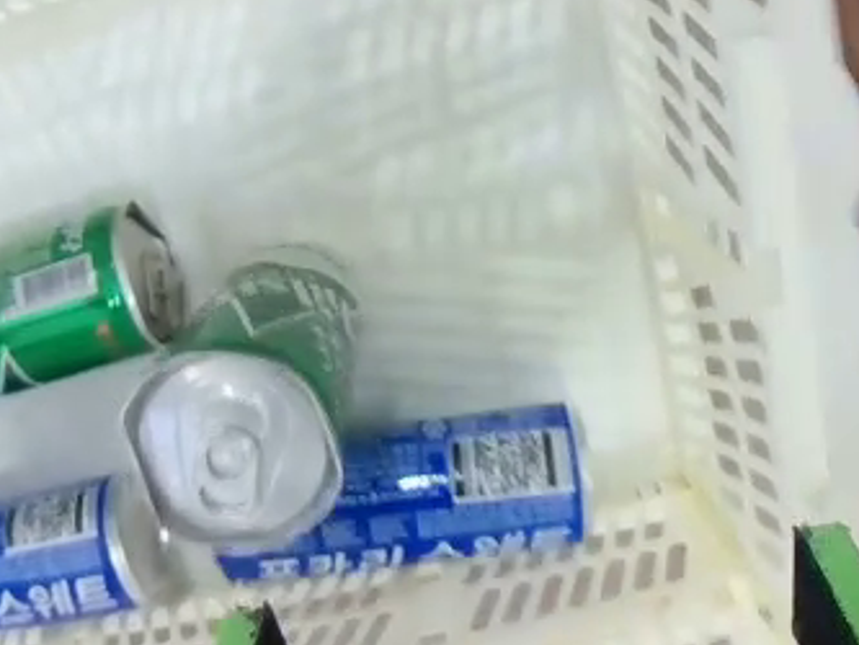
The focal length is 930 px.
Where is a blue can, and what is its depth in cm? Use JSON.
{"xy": [481, 483], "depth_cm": 32.0}
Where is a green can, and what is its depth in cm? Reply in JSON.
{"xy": [78, 295], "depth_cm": 27.3}
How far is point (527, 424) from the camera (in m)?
0.33
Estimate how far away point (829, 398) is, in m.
0.17
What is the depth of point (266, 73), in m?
0.31
